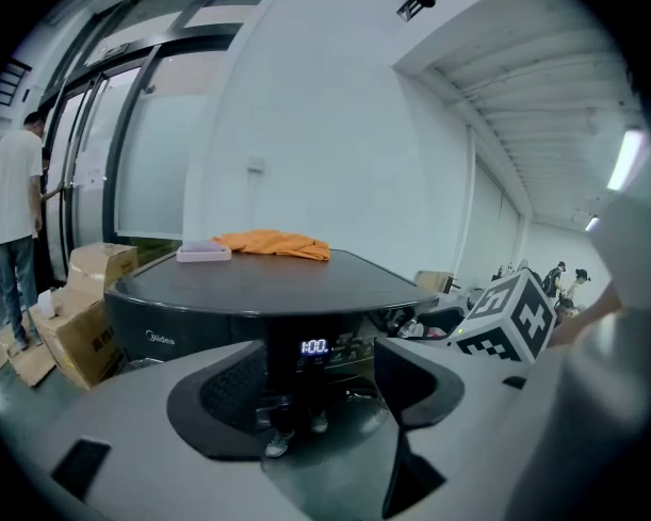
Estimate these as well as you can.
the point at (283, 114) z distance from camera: 730 mm.
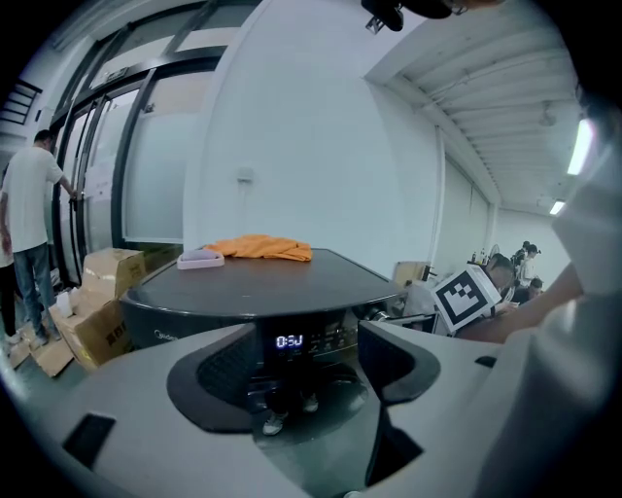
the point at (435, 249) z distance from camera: 1480 mm.
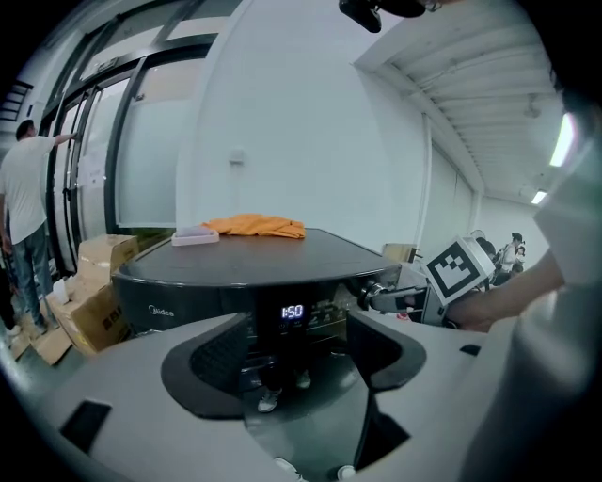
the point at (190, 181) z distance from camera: 712 mm.
